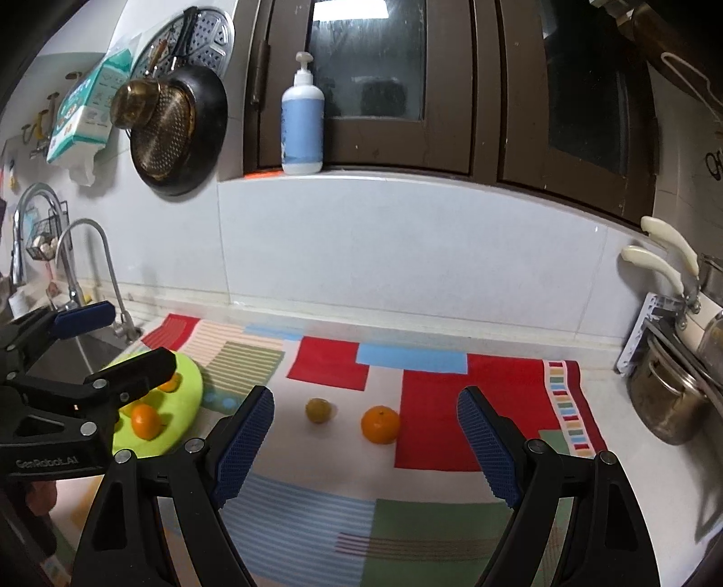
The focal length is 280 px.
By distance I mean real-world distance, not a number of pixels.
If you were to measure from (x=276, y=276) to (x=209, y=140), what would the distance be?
9.38 inches

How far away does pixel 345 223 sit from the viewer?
0.36 metres

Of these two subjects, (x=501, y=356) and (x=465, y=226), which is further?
(x=501, y=356)

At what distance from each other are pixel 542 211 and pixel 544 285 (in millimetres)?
109

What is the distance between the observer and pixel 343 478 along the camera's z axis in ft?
0.76

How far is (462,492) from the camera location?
0.21 m

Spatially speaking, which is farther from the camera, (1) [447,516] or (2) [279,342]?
(2) [279,342]

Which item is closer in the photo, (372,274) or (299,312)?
(372,274)

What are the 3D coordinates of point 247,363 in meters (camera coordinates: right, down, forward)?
(-0.171, 0.076, 0.373)

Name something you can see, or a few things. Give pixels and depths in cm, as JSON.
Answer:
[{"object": "soap bottle", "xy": [302, 127], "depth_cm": 30.7}, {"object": "lime-green plate", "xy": [192, 384], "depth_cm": 29.8}, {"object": "small yellow-green fruit", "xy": [319, 410], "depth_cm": 28.7}, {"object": "patterned mat", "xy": [429, 407], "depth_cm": 31.8}, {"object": "loose orange", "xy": [381, 425], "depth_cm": 26.2}]

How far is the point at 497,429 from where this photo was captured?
0.08m

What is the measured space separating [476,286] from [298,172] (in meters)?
0.30

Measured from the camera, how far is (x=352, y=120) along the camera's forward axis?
0.35 meters

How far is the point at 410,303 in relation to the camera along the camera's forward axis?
15.58 inches

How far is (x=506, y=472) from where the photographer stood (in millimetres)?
66

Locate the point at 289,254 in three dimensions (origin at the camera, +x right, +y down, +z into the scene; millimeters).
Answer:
(-110, -81, 390)

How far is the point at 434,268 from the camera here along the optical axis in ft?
1.20

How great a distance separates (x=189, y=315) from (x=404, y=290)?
1.306 ft
